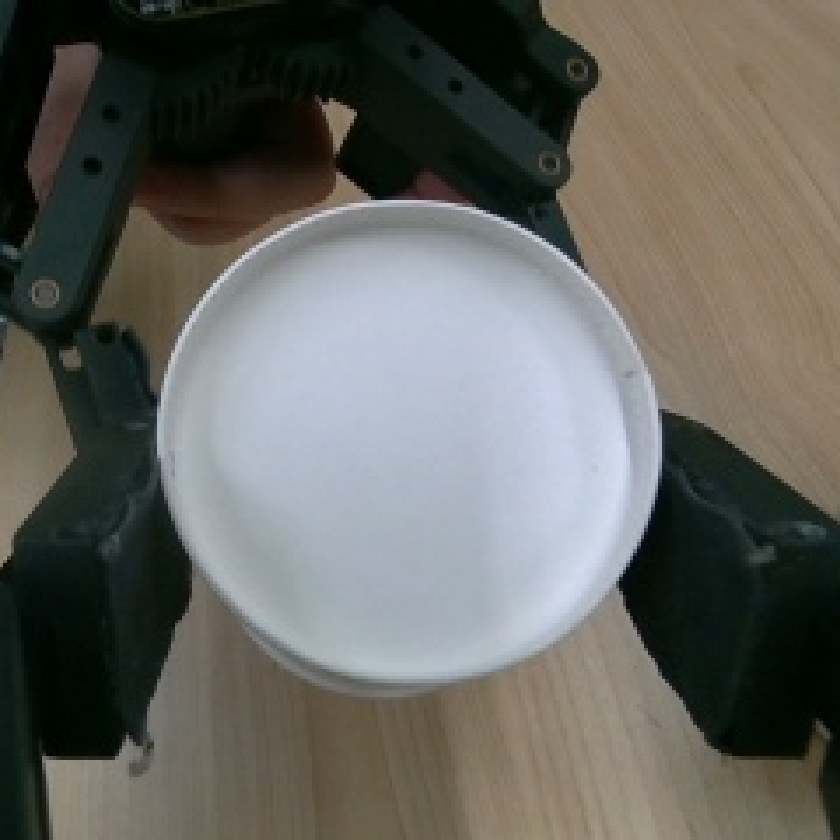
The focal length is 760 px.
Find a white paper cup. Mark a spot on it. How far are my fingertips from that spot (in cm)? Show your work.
Where the fingertips would meet: pixel (394, 463), depth ~ 11.2 cm
White paper cup: pixel (411, 421), depth ~ 8.6 cm
Ahead = object depth - fingertip depth = 8.6 - 11.2 = -2.6 cm
Right of the fingertips ~ 0.0 cm
Down from the fingertips ~ -0.6 cm
Distance = sqrt(ahead**2 + right**2 + down**2) = sqrt((-2.6)**2 + 0.0**2 + (-0.6)**2) = 2.7 cm
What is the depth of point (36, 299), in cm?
12.9
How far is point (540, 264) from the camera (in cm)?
8.7
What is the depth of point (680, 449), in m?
0.087
